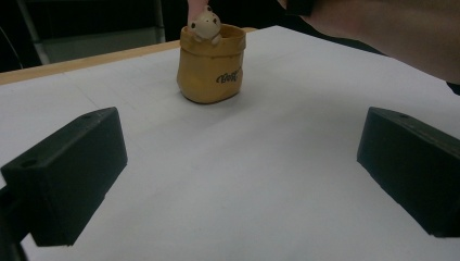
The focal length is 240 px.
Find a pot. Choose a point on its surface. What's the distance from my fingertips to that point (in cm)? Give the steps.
Where the fingertips would meet: pixel (240, 120), depth ≈ 10.8 cm
Pot: pixel (212, 67), depth ≈ 26.3 cm
Ahead = object depth − fingertip depth = 26.3 − 10.8 = 15.5 cm
Right of the fingertips ≈ -2.5 cm
Down from the fingertips ≈ -6.5 cm
Distance = √(ahead² + right² + down²) = √(15.5² + (-2.5)² + (-6.5)²) = 17.0 cm
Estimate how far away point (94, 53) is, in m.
1.574
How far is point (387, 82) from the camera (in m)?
0.393
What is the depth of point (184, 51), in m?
0.268
